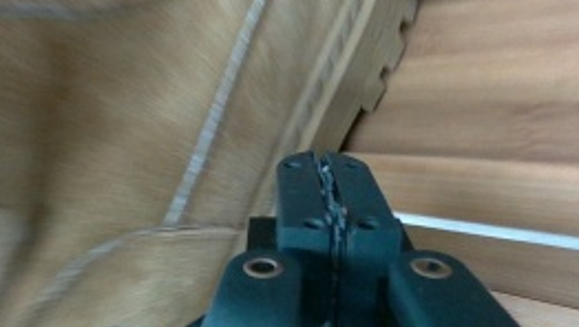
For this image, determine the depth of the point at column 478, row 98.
0.154 m.
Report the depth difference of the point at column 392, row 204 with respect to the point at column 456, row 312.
0.088 m.
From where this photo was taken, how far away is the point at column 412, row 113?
0.165 m.
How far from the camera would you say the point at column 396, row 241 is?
0.079 m.
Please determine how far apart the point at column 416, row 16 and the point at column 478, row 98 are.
0.049 m.
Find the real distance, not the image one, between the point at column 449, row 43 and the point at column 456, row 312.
0.130 m.
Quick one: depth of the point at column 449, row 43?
0.171 m.
